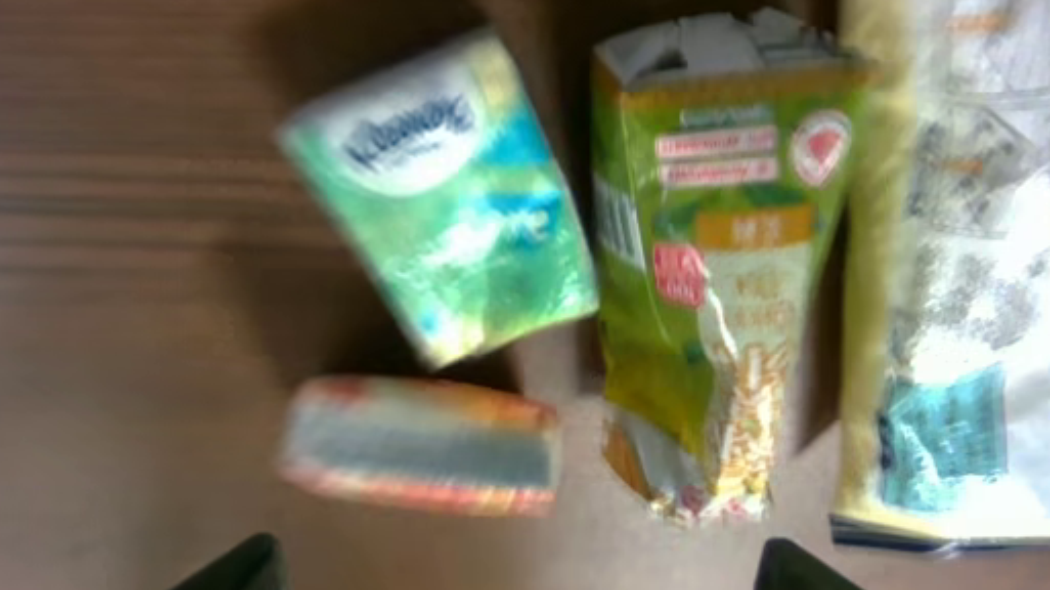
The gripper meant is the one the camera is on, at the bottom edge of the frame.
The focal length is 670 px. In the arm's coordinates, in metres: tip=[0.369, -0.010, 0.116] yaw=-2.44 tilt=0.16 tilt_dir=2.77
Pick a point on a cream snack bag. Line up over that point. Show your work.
Cream snack bag: pixel (1012, 351)
Where the gripper would land: (493, 266)
Offset right in the picture ≈ 0.144 m
Offset up in the picture ≈ -0.023 m
Picture right, in the arm's axes = (cos(yaw), sin(yaw)) = (cos(-2.44), sin(-2.44)) = (-0.764, -0.645)
Picture up, in the arm's axes = (-sin(yaw), cos(yaw)) = (0.645, -0.764)
Move = offset right * picture right + offset up * picture up = 0.144 * (-0.764, -0.645) + (-0.023) * (0.645, -0.764) = (-0.125, -0.075) m
Target = tip + move = (0.369, -0.010) + (-0.125, -0.075) = (0.244, -0.085) m
Distance to move = sqrt((-0.125)^2 + (-0.075)^2) = 0.146 m
Lined up before the move (within 0.02 m)? 0.146 >= 0.02, so no
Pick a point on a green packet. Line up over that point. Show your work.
Green packet: pixel (725, 103)
Where the gripper would land: (493, 266)
Offset right in the picture ≈ 0.049 m
Offset up in the picture ≈ 0.045 m
Picture right, in the arm's axes = (cos(yaw), sin(yaw)) = (cos(-2.44), sin(-2.44)) = (-0.764, -0.645)
Picture up, in the arm's axes = (-sin(yaw), cos(yaw)) = (0.645, -0.764)
Move = offset right * picture right + offset up * picture up = 0.049 * (-0.764, -0.645) + 0.045 * (0.645, -0.764) = (-0.008, -0.066) m
Target = tip + move = (0.369, -0.010) + (-0.008, -0.066) = (0.361, -0.076) m
Distance to move = sqrt((-0.008)^2 + (-0.066)^2) = 0.066 m
Lined up before the move (within 0.02 m)? 0.066 >= 0.02, so no
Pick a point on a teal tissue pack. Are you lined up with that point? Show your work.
Teal tissue pack: pixel (416, 148)
Where the gripper would land: (493, 266)
Offset right in the picture ≈ -0.018 m
Offset up in the picture ≈ 0.032 m
Picture right, in the arm's axes = (cos(yaw), sin(yaw)) = (cos(-2.44), sin(-2.44)) = (-0.764, -0.645)
Picture up, in the arm's axes = (-sin(yaw), cos(yaw)) = (0.645, -0.764)
Move = offset right * picture right + offset up * picture up = -0.018 * (-0.764, -0.645) + 0.032 * (0.645, -0.764) = (0.034, -0.013) m
Target = tip + move = (0.369, -0.010) + (0.034, -0.013) = (0.403, -0.023) m
Distance to move = sqrt(0.034^2 + (-0.013)^2) = 0.036 m
Lined up (within 0.02 m)? 0.036 >= 0.02, so no
